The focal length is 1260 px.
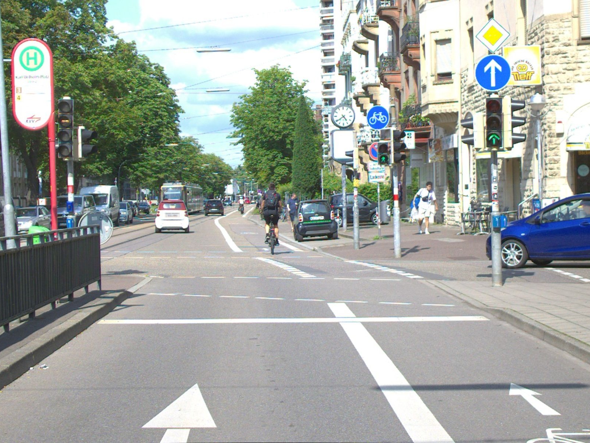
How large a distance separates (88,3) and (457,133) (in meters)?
35.8

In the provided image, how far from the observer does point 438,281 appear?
73.6ft

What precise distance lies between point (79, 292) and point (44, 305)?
106 inches

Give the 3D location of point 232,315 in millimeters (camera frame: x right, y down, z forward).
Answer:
(-803, 1190, 16128)

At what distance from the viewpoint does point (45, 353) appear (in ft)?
37.6

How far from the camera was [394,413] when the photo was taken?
8.96 metres

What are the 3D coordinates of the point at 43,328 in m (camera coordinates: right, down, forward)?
(-2.62, 1.10, 13.10)

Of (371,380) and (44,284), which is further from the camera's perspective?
(44,284)

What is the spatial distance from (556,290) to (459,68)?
95.3 ft

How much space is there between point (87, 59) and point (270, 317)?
217 ft

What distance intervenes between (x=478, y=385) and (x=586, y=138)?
22691mm

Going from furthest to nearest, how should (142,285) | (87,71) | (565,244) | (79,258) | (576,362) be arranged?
(87,71) > (565,244) > (142,285) > (79,258) > (576,362)

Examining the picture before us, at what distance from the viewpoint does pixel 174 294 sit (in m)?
19.7

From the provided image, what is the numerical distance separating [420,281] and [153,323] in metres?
8.15

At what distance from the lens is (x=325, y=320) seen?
15.5 meters

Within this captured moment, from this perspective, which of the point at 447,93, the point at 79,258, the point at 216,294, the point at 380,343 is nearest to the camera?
the point at 380,343

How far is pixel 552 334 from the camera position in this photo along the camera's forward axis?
13415 millimetres

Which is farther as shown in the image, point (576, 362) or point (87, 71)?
point (87, 71)

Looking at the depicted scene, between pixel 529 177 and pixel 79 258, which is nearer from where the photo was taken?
pixel 79 258

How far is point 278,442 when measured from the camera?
25.6ft

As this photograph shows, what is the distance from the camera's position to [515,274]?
77.4 ft

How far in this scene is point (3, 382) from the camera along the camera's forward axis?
9.69 metres

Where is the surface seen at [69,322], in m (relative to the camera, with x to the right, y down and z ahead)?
(-2.48, 1.11, 13.88)
